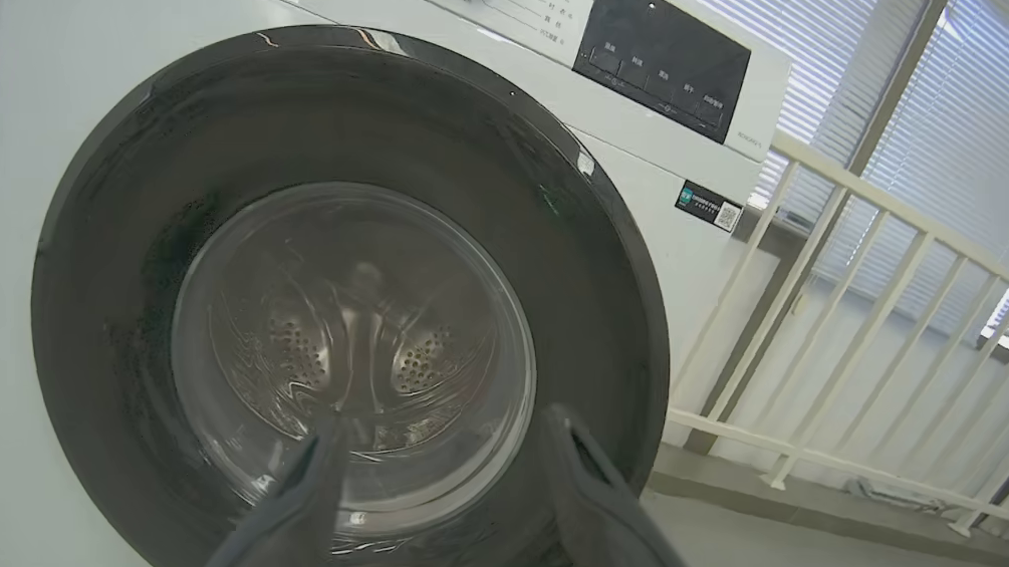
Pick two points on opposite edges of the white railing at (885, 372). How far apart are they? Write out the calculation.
Physical span ≈ 75.8 cm
Opposite edges: (830, 468), (964, 238)
Span in pixels = sqrt((964 - 830)^2 + (468 - 238)^2) = 266 px
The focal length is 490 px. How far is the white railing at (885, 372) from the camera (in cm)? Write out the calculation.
Distance from the camera = focal length * physical span / span in pixels = 490 * 75.8 / 266 = 139.6 cm
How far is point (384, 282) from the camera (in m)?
0.406
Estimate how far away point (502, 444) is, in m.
0.429
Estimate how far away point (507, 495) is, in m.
0.427
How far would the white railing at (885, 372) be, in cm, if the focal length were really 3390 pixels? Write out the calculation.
Distance from the camera = focal length * physical span / span in pixels = 3390 * 75.8 / 266 = 966.0 cm
